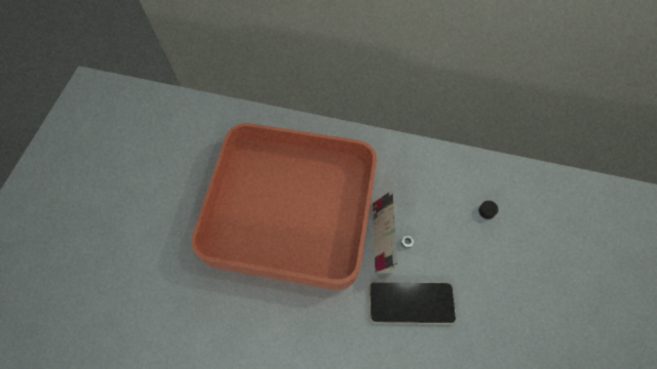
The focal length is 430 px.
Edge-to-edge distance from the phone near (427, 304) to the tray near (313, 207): 24 mm
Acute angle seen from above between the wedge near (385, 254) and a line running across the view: 90°
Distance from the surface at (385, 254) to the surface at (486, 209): 211 mm
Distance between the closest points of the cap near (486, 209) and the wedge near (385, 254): 167 mm
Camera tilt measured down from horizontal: 65°
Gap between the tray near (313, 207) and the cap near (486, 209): 202 mm
